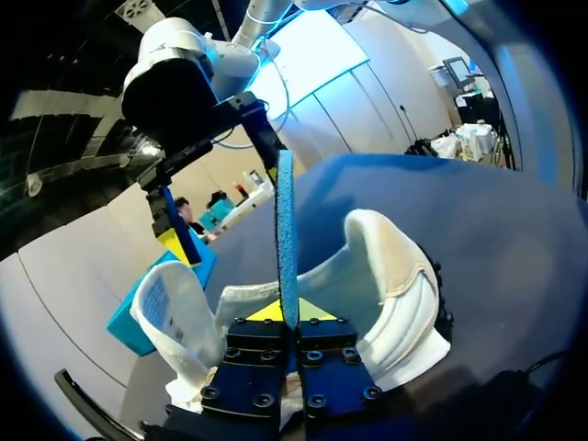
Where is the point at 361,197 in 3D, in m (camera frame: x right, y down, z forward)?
(0.141, -0.056, 0.378)

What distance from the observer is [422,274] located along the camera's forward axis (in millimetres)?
81

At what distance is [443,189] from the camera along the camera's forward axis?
231 mm

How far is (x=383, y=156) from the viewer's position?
0.49 m

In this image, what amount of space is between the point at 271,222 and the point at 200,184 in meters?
2.04

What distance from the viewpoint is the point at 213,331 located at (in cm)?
11.6

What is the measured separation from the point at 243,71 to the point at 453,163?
0.40 metres

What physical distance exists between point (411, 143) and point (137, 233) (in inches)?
140.94

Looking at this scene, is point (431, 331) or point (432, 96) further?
point (432, 96)

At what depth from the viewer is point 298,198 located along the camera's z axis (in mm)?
626

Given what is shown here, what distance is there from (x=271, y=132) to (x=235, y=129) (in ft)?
6.95

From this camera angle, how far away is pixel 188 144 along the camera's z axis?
0.14m

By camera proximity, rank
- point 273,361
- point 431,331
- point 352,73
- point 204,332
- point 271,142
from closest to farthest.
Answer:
point 273,361
point 431,331
point 204,332
point 271,142
point 352,73

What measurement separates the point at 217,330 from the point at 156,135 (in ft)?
0.53

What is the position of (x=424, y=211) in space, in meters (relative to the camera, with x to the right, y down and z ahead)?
(0.186, -0.019, 0.230)

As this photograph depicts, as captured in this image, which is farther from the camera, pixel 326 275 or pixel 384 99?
pixel 384 99

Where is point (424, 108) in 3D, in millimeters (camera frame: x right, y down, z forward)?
(1650, -1459, 1689)

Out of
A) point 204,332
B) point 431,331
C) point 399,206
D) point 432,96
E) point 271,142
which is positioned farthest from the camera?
point 432,96

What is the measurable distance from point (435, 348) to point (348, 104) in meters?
2.23

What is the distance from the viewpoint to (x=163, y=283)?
88mm

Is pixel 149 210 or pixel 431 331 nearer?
pixel 431 331

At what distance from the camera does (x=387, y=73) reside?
1554mm

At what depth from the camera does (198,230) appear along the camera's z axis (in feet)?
5.81
